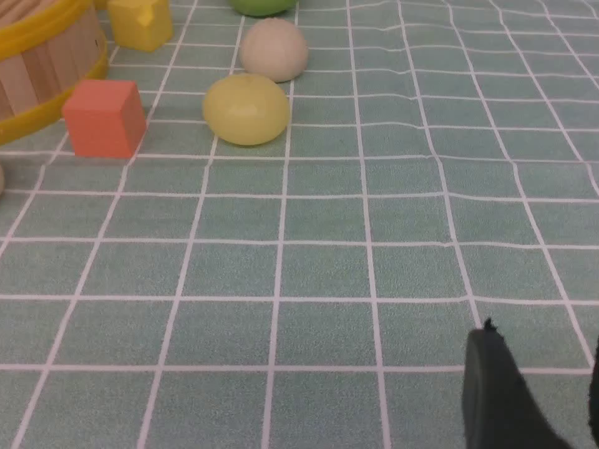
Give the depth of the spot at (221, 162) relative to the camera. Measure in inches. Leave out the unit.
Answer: 14.3
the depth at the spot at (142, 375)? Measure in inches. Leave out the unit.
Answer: 9.8
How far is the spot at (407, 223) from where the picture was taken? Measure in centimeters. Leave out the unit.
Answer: 31.8
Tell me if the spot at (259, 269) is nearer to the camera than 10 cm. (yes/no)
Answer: No.
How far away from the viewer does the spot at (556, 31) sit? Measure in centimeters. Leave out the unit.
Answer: 50.2
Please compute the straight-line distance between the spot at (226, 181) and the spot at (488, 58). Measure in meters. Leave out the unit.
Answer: 0.258
